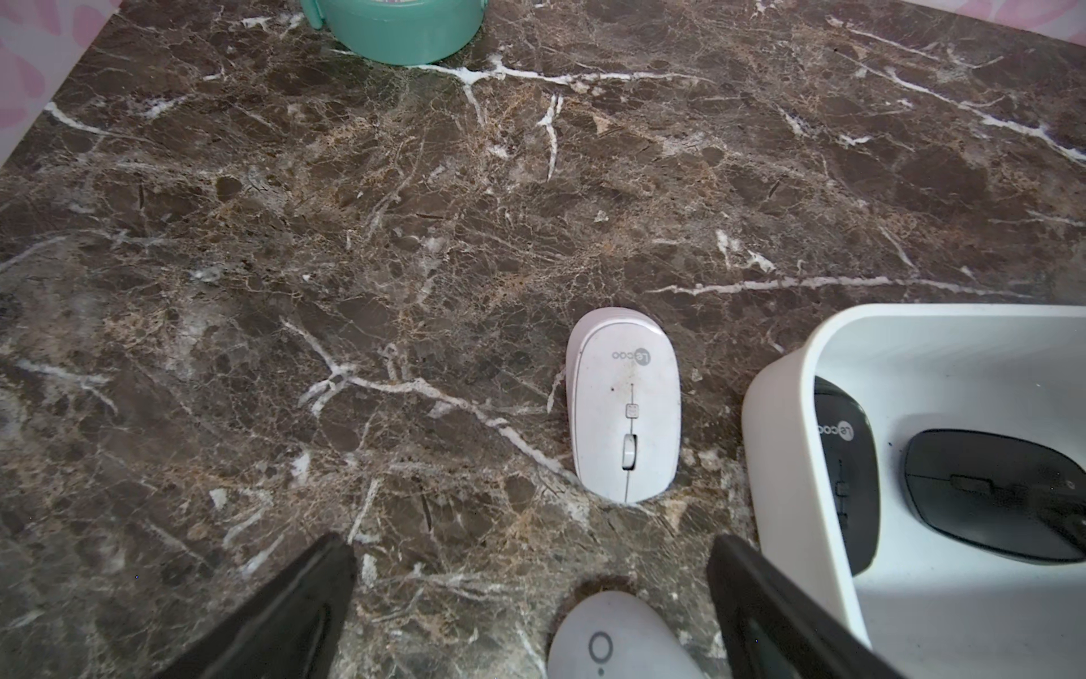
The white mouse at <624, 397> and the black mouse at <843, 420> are 111 mm apart.
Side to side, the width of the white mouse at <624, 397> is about 58 mm.
